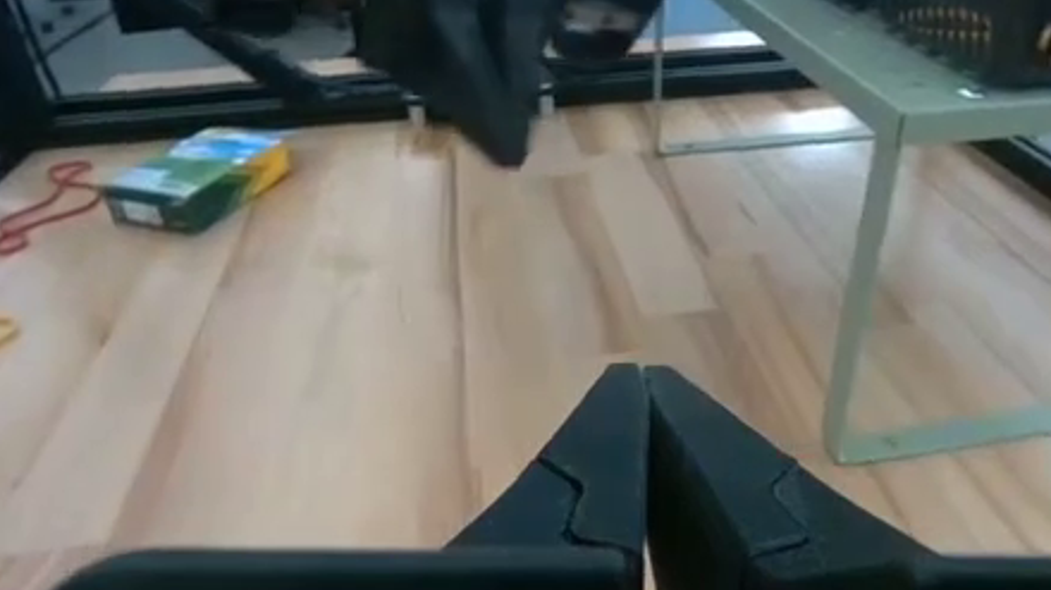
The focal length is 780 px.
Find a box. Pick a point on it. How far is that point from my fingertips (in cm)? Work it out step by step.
Where the fingertips would meet: at (653, 396), depth ≈ 10.9 cm
Box: at (185, 187), depth ≈ 49.1 cm
Forward = object depth − fingertip depth = 49.1 − 10.9 = 38.2 cm
Right of the fingertips ≈ -26.1 cm
Down from the fingertips ≈ -6.8 cm
Straight-line distance = √(forward² + right² + down²) = √(38.2² + (-26.1)² + (-6.8)²) = 46.8 cm
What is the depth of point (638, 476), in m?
0.073
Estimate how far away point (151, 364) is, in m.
0.383
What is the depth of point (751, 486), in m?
0.069
